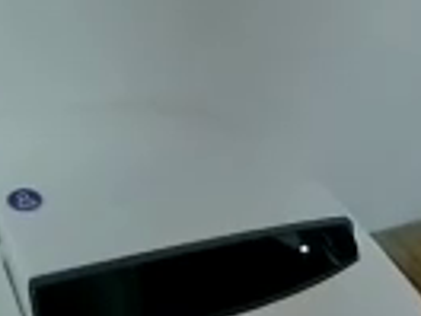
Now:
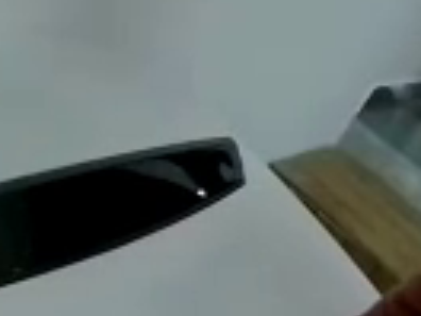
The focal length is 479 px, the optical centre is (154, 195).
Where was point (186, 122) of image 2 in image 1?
[311, 202]
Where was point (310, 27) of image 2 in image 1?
[415, 106]
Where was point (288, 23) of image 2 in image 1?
[394, 104]
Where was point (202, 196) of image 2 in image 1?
[328, 267]
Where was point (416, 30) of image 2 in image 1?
out of view
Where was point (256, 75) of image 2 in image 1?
[362, 151]
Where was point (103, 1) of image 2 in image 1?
[234, 83]
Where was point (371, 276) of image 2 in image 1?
out of view
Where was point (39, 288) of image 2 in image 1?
out of view
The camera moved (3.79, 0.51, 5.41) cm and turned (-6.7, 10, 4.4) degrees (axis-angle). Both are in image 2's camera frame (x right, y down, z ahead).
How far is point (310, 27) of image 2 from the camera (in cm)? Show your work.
Match in image 1: (415, 106)
Lens distortion: too large to triangulate
Depth by eye ≈ 79.3 cm
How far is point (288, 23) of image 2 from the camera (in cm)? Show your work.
Match in image 1: (394, 104)
Lens distortion: too large to triangulate
Depth by eye ≈ 73.9 cm
